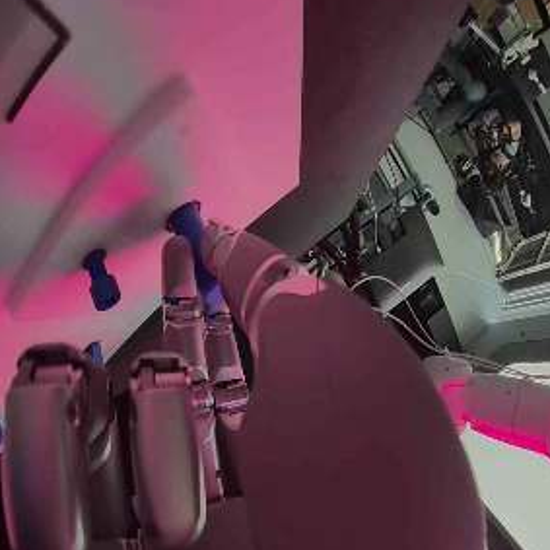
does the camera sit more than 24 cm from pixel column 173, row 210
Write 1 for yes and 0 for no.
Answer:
0
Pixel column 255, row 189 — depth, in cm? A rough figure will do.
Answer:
19 cm
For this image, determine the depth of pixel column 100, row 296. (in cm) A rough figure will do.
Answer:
10 cm
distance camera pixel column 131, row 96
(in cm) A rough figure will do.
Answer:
7 cm
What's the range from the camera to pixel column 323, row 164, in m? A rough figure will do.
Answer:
0.25 m
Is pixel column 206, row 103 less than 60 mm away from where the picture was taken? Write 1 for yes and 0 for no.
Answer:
0
